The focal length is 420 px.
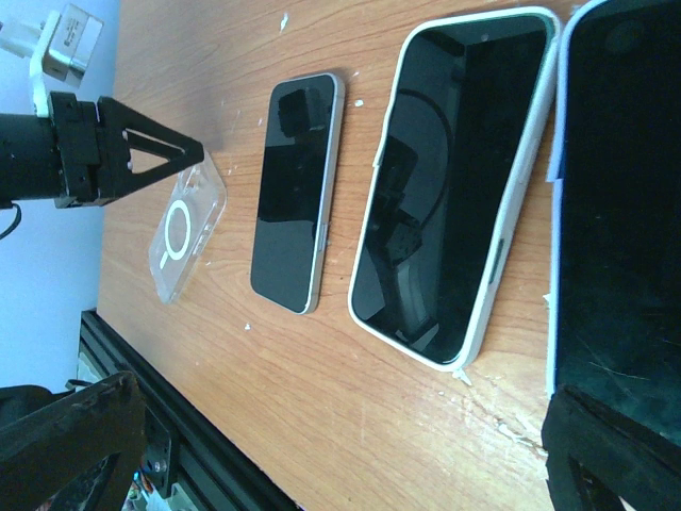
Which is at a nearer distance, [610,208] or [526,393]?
[610,208]

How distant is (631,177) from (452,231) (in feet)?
0.22

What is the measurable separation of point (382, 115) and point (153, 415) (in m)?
0.37

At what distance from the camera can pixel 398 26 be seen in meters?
0.22

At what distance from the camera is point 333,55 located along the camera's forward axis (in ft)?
0.84

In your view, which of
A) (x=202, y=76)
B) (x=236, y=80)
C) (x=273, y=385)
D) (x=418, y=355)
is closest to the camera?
(x=418, y=355)

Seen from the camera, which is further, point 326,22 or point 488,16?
point 326,22

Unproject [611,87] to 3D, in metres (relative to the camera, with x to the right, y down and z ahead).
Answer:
(0.090, -0.055, 0.137)

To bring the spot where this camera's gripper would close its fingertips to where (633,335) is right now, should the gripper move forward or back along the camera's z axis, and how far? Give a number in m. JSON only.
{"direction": "forward", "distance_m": 0.036}

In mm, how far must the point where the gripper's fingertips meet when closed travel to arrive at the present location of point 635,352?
100

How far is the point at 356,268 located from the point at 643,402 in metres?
0.13

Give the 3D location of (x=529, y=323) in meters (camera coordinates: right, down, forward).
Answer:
(0.076, 0.028, 0.167)

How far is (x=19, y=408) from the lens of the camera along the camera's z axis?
1.243 feet

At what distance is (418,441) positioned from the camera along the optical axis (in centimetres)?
20.3

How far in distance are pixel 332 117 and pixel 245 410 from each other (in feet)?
0.74

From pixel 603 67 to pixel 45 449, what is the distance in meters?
0.18

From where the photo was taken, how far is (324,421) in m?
0.25

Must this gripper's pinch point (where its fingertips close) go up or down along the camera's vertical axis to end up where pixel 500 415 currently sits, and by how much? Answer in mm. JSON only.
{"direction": "down", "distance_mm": 36}

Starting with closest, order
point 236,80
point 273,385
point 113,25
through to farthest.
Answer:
point 273,385
point 236,80
point 113,25

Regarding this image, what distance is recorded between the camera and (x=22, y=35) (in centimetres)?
27.2

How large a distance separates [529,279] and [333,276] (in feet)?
0.38

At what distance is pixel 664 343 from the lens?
126 millimetres

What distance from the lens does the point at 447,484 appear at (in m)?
0.19

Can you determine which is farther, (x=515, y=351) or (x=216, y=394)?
(x=216, y=394)

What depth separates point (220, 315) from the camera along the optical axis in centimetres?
34.9

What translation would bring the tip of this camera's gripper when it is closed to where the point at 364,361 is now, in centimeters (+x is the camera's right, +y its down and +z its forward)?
(1.2, 2.7, 13.6)

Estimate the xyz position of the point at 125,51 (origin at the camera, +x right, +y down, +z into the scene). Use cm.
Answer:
(-29.4, -27.6, 56.3)
